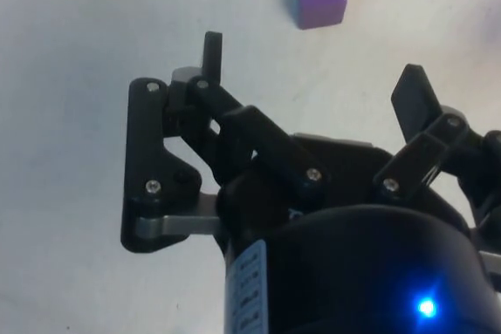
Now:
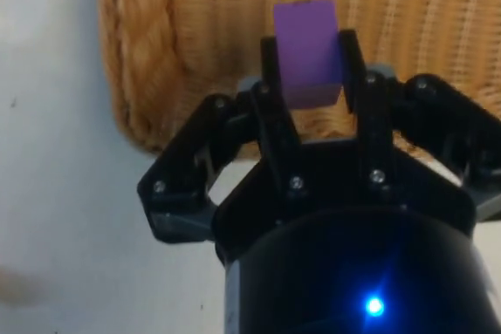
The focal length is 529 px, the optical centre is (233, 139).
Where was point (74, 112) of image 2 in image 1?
out of view
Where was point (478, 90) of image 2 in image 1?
out of view
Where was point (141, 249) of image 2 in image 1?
out of view
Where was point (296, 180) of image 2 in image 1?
moved
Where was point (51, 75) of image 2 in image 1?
out of view
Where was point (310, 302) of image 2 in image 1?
on the gripper
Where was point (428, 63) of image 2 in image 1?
out of view
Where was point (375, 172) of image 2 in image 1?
moved
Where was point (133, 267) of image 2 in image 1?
out of view
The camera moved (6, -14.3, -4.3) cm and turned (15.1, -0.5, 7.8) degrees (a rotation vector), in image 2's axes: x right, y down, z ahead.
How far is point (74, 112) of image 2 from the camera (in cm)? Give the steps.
Same point in image 1: out of view, so can't triangulate
Depth by eye ≈ 34.1 cm
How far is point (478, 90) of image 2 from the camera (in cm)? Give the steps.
Same point in image 1: out of view, so can't triangulate
Depth by eye ≈ 34.1 cm
